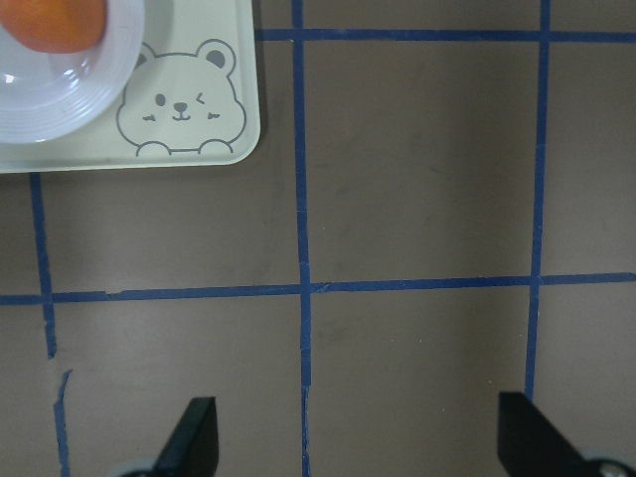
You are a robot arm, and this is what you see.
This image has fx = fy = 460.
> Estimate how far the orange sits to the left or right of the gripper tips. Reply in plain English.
The side-to-side move that centers the gripper on the orange is 21.7 cm left.
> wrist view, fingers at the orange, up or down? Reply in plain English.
Pointing the TCP at the orange means moving it in the image up.
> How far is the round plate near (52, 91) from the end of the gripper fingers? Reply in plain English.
The gap between the jaw tips and the round plate is about 40.0 cm.
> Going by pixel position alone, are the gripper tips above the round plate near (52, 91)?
No.
